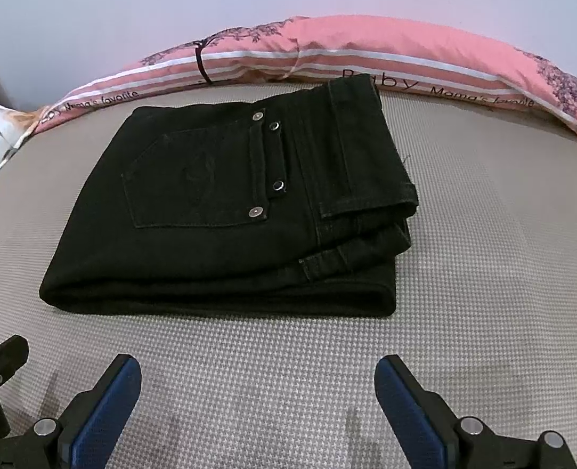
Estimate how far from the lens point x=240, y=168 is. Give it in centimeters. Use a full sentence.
The range from the camera to point x=240, y=168 is 23.1 cm.

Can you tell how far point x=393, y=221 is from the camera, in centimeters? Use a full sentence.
Point x=393, y=221 lies at roughly 17.7 cm from the camera.

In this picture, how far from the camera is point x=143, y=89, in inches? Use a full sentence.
Looking through the camera, point x=143, y=89 is about 17.8 in away.

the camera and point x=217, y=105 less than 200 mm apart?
No

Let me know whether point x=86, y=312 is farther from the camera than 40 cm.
No

